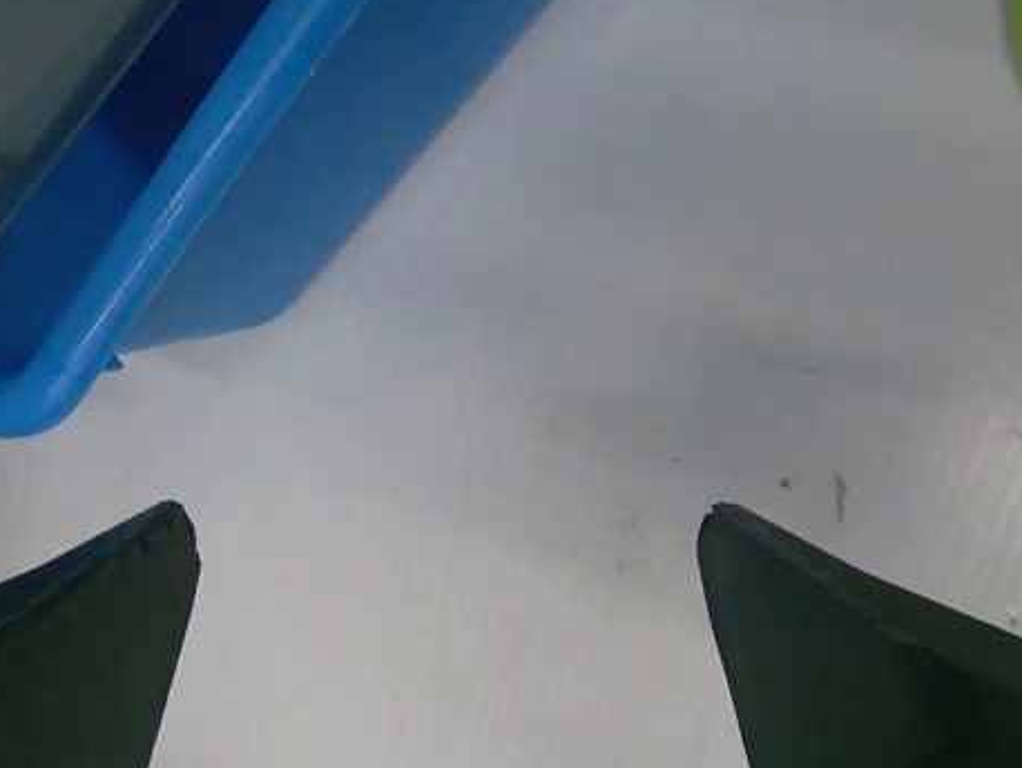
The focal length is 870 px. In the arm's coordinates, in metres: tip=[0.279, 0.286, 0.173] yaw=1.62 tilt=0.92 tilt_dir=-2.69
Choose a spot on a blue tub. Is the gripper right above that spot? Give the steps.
Blue tub: pixel (360, 3)
Going straight down, the gripper lands at: (669, 451)
Offset right in the picture ≈ -0.041 m
Offset up in the picture ≈ 0.108 m
Picture right, in the arm's axes = (cos(yaw), sin(yaw)) = (cos(1.62), sin(1.62)) = (-0.049, 0.999)
Picture up, in the arm's axes = (-sin(yaw), cos(yaw)) = (-0.999, -0.049)
Move = offset right * picture right + offset up * picture up = -0.041 * (-0.049, 0.999) + 0.108 * (-0.999, -0.049) = (-0.106, -0.046) m
Goal = tip + move = (0.279, 0.286) + (-0.106, -0.046) = (0.173, 0.240) m
Length of the move = sqrt((-0.106)^2 + (-0.046)^2) = 0.116 m
Lined up (within 0.02 m)? 0.116 >= 0.02, so no
